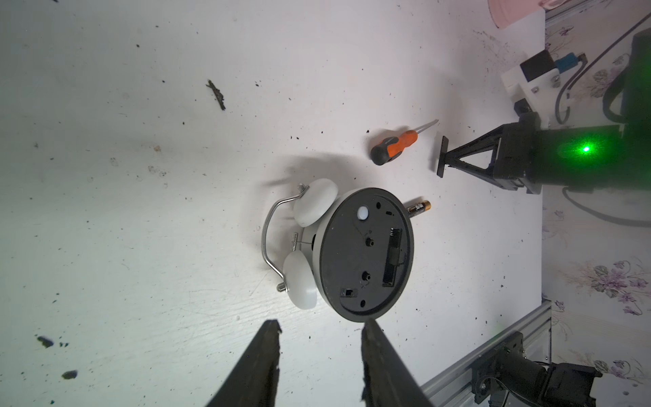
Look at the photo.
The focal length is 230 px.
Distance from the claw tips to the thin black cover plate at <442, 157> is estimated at 32.9 centimeters.
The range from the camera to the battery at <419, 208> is 31.2 centimeters.
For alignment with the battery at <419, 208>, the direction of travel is right.
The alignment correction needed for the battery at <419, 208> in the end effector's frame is 13.4 centimeters right and 6.1 centimeters down.
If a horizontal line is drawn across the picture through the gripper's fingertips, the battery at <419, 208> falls above it.
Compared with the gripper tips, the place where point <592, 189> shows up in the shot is higher.
